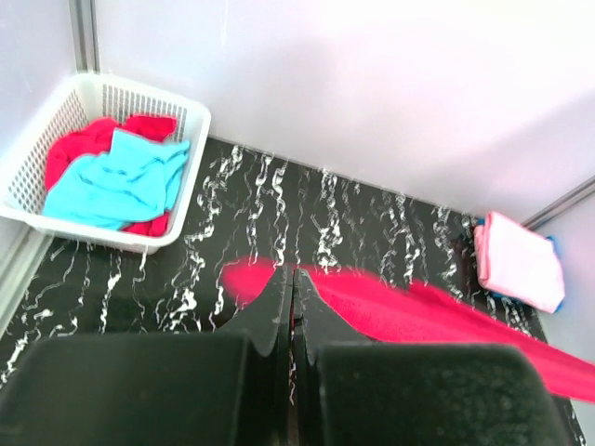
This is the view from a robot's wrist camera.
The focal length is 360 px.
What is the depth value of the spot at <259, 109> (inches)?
It's roughly 30.9 in from the lens.
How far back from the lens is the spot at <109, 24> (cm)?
64.4 cm or so.
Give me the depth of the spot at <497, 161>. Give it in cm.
That's 88.7 cm.
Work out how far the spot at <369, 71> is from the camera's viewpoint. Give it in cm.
Around 70.5 cm.
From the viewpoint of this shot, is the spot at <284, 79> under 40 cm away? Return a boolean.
False
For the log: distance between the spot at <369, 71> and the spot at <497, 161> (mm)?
I'd say 422 mm.
